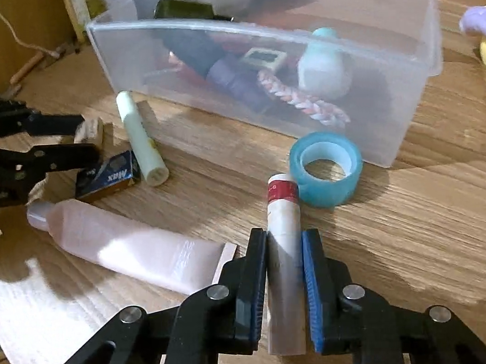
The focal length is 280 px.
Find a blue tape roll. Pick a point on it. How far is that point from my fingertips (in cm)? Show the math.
Where the fingertips would meet: pixel (283, 247), depth ≈ 12.9 cm
Blue tape roll: pixel (320, 145), depth ≈ 15.7 cm
Ahead = object depth − fingertip depth = 15.7 − 12.9 = 2.8 cm
Right of the fingertips ≈ 2.1 cm
Down from the fingertips ≈ -5.0 cm
Straight-line distance = √(ahead² + right² + down²) = √(2.8² + 2.1² + (-5.0)²) = 6.1 cm
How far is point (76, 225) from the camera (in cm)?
13.2
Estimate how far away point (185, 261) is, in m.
0.124
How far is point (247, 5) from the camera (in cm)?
27.8
